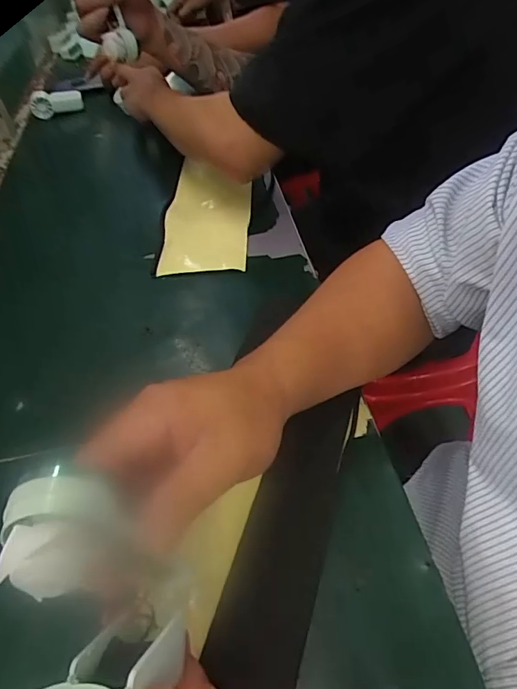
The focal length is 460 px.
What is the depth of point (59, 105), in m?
0.837
